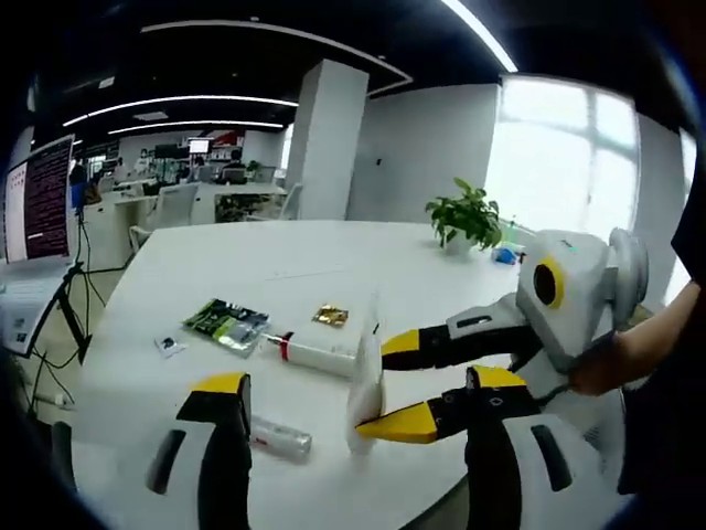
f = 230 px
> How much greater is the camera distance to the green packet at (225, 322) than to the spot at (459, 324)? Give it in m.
0.219 metres
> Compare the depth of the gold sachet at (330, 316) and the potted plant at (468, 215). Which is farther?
the potted plant
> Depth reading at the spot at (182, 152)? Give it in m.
3.901 metres
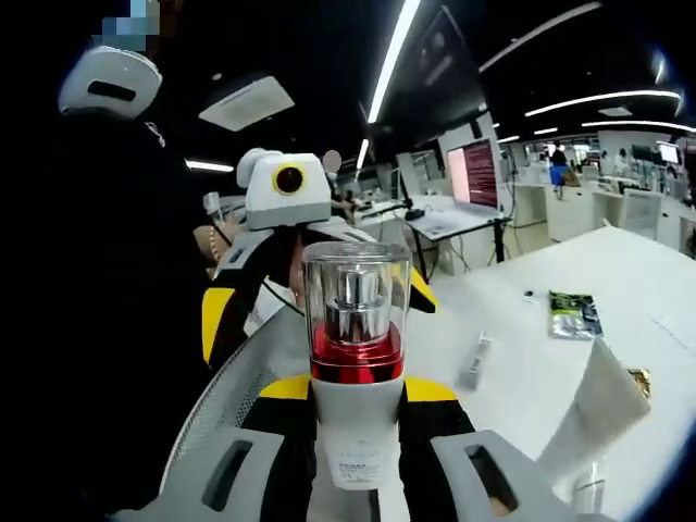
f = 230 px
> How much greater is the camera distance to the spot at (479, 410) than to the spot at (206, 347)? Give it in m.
0.139 metres
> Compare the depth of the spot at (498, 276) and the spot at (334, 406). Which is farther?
the spot at (498, 276)
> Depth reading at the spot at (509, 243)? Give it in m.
2.650 metres
